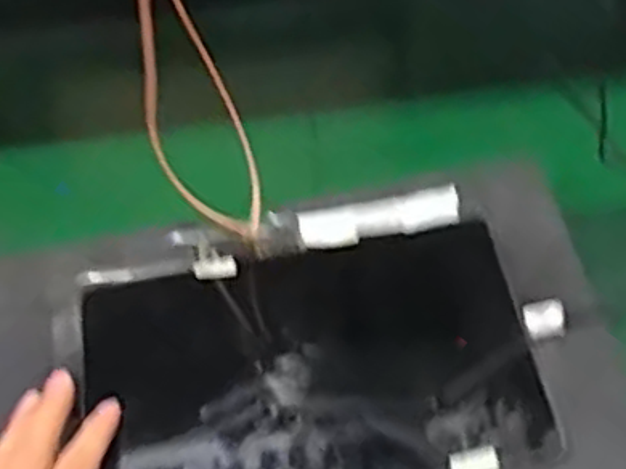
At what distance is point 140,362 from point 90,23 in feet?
1.459

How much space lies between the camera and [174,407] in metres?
0.521

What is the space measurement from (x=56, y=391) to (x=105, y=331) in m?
0.051

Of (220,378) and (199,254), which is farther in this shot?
(199,254)

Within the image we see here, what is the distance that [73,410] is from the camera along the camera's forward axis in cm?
51.2

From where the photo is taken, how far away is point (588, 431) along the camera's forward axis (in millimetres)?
499

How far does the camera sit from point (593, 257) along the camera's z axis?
1.841 feet

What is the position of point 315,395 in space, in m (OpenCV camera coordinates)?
(0.002, 0.090, 0.517)

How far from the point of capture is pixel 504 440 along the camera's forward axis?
493 mm

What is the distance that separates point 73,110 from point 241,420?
1.648 feet

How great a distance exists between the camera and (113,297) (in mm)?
573

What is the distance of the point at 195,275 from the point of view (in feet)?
1.892

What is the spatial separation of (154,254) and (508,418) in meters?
0.244

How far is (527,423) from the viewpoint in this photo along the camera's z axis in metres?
0.498

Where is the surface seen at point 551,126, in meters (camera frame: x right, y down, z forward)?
(0.166, -0.075, 0.643)

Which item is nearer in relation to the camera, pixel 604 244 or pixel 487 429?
pixel 487 429

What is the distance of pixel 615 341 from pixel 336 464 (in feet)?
0.588

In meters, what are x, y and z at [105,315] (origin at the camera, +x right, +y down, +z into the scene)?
(-0.124, 0.049, 0.566)

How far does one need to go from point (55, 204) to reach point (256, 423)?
0.285 meters

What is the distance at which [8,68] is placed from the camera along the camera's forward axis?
88.6 centimetres
